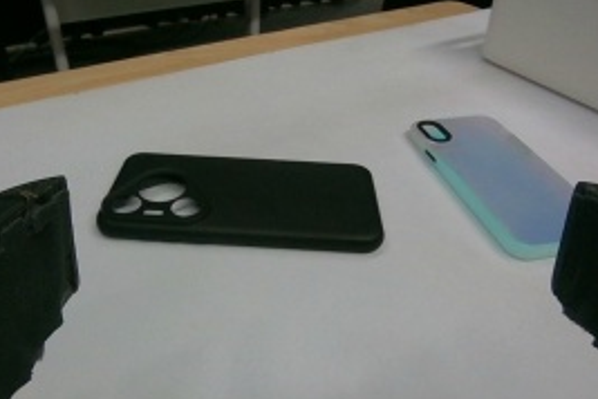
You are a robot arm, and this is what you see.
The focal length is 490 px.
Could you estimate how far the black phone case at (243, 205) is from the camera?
It's 0.288 meters away.
